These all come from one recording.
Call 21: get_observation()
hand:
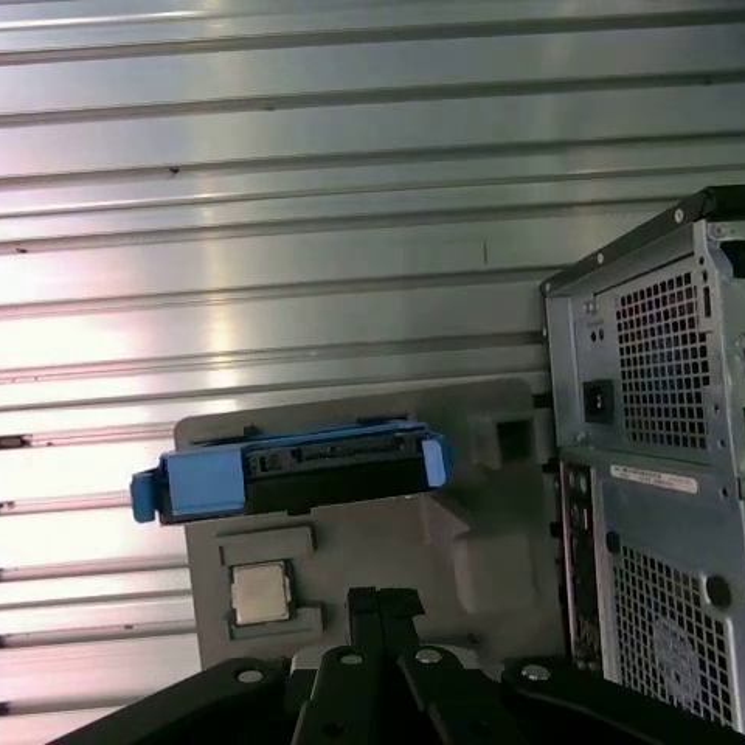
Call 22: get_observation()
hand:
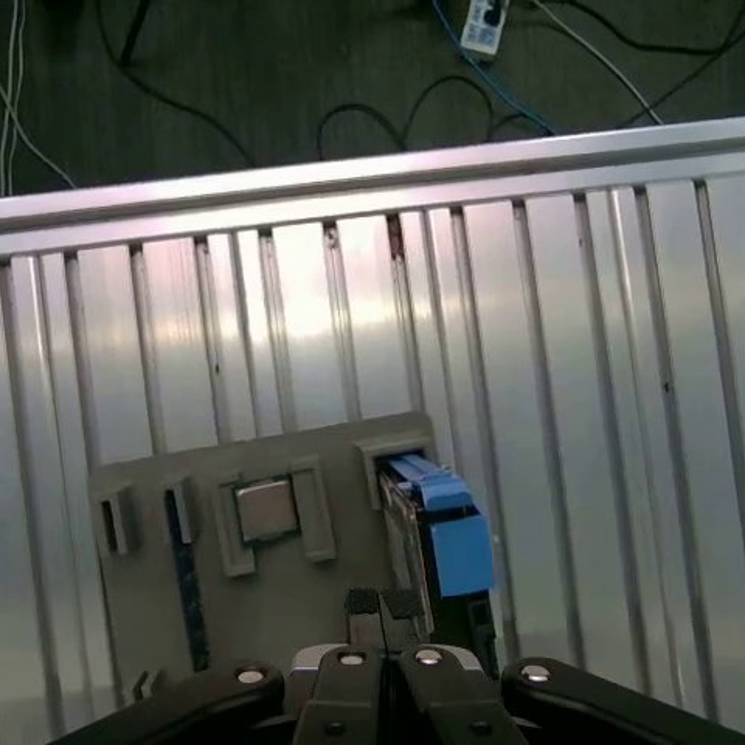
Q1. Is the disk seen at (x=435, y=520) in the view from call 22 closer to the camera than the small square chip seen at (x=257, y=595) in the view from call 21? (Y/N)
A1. Y

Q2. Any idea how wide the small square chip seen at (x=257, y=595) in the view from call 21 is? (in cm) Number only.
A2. 3.3

